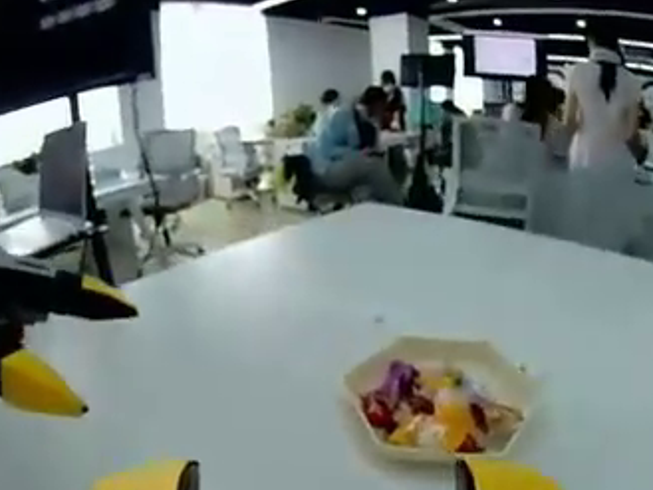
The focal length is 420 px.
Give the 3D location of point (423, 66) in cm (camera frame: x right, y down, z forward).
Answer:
(93.3, -173.6, 373.2)

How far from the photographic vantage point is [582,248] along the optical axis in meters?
0.88

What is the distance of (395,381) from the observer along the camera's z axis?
0.45 m

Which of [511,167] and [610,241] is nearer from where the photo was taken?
[610,241]

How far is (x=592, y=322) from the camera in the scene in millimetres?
569

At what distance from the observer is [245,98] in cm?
533.3

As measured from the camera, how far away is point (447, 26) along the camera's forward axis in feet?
19.58

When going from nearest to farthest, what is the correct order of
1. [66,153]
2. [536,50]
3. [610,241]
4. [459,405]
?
1. [459,405]
2. [66,153]
3. [610,241]
4. [536,50]

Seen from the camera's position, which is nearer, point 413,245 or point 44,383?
point 44,383

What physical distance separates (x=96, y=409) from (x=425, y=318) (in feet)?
1.60

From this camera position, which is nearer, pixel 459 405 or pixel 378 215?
pixel 459 405

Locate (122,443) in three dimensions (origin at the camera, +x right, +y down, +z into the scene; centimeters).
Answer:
(-22.5, 21.4, 38.3)

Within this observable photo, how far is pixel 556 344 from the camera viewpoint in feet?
1.73

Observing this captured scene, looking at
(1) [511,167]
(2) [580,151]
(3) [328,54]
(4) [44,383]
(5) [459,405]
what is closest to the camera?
(4) [44,383]

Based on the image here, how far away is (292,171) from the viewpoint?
282.9 cm

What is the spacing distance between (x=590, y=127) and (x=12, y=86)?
222.5cm

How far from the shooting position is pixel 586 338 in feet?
1.74

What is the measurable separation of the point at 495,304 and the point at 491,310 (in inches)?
0.85

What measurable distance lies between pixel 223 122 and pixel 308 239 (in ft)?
15.13

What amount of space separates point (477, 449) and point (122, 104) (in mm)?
4952

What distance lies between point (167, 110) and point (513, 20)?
5.12 meters

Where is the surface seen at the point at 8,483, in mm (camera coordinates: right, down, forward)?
(-345, 251, 300)

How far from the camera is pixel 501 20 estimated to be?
539.5cm
